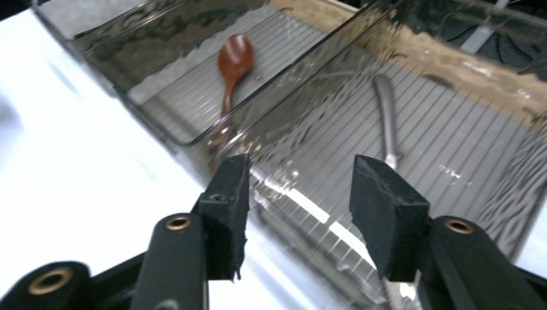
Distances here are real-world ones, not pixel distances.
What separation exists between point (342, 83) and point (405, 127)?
7.4 centimetres

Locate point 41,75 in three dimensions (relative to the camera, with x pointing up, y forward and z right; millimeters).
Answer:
(101, 356, -296)

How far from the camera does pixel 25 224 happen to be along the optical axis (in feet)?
0.802

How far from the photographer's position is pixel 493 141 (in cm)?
25.2

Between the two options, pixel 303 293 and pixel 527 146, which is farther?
pixel 527 146

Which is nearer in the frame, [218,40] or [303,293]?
[303,293]

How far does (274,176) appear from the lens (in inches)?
9.77

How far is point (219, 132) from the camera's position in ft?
0.631

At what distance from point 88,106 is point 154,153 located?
117 millimetres

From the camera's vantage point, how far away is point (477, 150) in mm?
248

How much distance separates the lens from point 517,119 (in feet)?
0.867

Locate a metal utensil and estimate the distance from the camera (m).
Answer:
(387, 119), 0.266 m

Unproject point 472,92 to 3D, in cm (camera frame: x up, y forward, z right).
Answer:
(6.4, 28.5, 20.5)

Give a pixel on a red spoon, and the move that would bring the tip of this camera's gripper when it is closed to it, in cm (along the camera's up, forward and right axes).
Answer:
(230, 66), offset (10.4, 19.7, -5.6)

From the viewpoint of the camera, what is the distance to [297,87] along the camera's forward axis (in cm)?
23.0

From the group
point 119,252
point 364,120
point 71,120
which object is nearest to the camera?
point 119,252

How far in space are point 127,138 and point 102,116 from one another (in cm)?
5.0

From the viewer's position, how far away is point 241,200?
8.4 cm

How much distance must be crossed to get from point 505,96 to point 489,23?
2.77 inches
